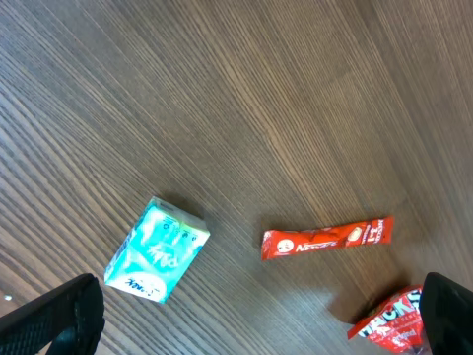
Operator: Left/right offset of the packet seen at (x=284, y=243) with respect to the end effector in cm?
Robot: 2.1 centimetres right.
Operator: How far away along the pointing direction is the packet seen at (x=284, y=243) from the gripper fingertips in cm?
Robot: 17.1 centimetres.
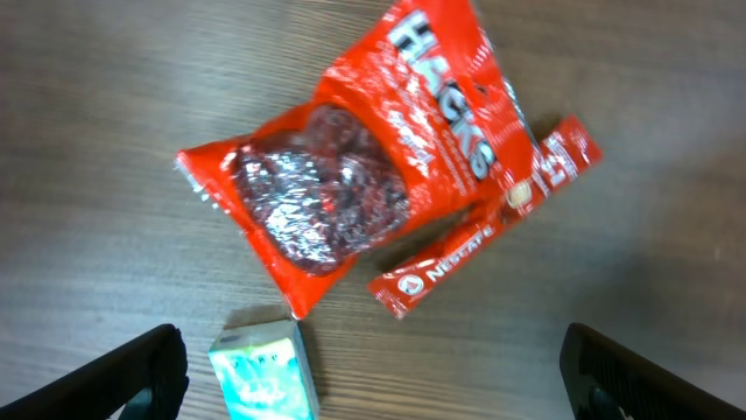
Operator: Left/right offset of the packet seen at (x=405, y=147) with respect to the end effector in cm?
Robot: 1.6 centimetres right.
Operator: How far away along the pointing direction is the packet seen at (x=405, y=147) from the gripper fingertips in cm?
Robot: 10.8 centimetres.
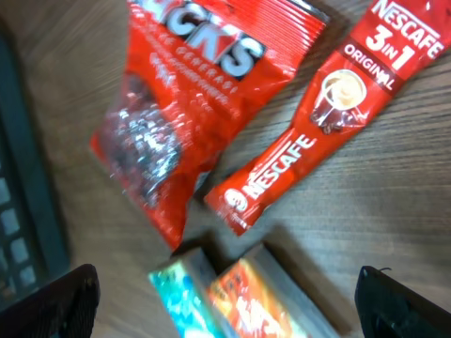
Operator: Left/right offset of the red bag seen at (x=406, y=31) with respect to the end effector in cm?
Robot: 6.8 centimetres right.
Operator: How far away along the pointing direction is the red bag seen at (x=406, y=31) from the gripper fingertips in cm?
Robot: 5.4 centimetres.
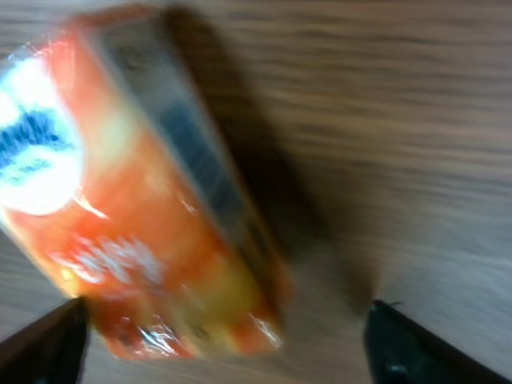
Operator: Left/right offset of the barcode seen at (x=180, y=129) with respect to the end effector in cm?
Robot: 0.9 centimetres left.
